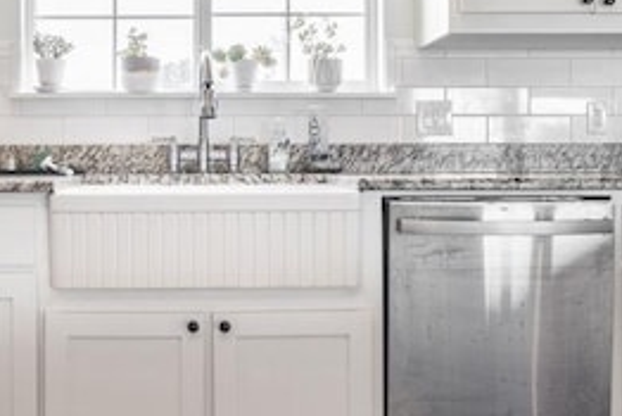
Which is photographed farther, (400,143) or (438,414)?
(400,143)

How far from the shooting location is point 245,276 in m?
2.03

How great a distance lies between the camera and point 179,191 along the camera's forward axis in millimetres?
2005

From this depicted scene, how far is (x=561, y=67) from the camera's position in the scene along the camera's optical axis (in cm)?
279

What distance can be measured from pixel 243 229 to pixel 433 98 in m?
1.04

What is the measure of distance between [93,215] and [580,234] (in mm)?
1297

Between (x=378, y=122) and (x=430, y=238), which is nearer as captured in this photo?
(x=430, y=238)

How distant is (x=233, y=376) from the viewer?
2.05 m

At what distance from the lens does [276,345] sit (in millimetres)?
2067

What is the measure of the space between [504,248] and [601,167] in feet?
2.91

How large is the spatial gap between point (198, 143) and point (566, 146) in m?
1.27

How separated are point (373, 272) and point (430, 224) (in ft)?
0.65

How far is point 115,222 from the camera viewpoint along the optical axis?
6.46ft

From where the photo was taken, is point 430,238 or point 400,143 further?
point 400,143

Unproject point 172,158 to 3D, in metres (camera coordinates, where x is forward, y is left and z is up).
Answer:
(2.49, 0.47, 0.17)

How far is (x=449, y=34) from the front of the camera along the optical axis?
243cm

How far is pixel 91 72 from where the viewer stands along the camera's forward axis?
267 centimetres

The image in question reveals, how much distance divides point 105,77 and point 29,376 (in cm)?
117

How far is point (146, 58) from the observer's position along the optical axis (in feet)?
8.39

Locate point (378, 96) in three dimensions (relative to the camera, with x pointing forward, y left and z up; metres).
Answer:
(2.69, -0.22, 0.39)

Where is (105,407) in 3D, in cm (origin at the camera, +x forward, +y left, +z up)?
(200, 55, -53)
